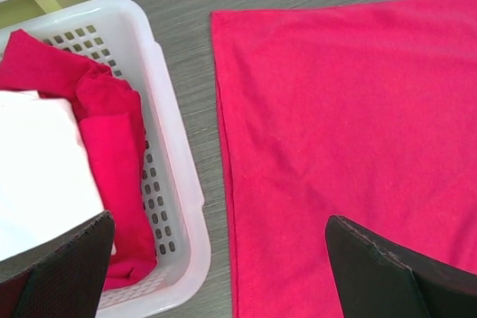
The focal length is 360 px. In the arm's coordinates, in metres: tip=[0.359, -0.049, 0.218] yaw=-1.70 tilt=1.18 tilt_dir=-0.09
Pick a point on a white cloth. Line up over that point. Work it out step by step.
White cloth: at (18, 185)
Spot straight below the gripper: (248, 259)
Gap right in the image ~ -0.192 m
Gap up in the image ~ 0.059 m
Image right, in the arm's axes = (cos(yaw), sin(yaw)) = (cos(-1.70), sin(-1.70)) = (-0.129, -0.992)
Image up, in the arm's axes = (-sin(yaw), cos(yaw)) = (0.992, -0.129)
Move = gap right * image right + gap up * image up = -0.192 * (-0.129, -0.992) + 0.059 * (0.992, -0.129) = (0.083, 0.183) m
New position = tip + move = (0.359, -0.049) + (0.083, 0.183) = (0.442, 0.134) m
Distance to move = sqrt(0.083**2 + 0.183**2) = 0.201 m
Lined up before moving (within 0.02 m)? 0.201 >= 0.02, so no
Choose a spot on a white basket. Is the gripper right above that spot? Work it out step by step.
White basket: at (107, 28)
Spot straight below the gripper: (248, 259)
Gap right in the image ~ -0.117 m
Gap up in the image ~ 0.198 m
Image right, in the arm's axes = (cos(yaw), sin(yaw)) = (cos(-1.70), sin(-1.70)) = (-0.129, -0.992)
Image up, in the arm's axes = (-sin(yaw), cos(yaw)) = (0.992, -0.129)
Move = gap right * image right + gap up * image up = -0.117 * (-0.129, -0.992) + 0.198 * (0.992, -0.129) = (0.212, 0.091) m
New position = tip + move = (0.359, -0.049) + (0.212, 0.091) = (0.571, 0.042) m
Distance to move = sqrt(0.212**2 + 0.091**2) = 0.231 m
Lined up (within 0.02 m)? 0.231 >= 0.02, so no
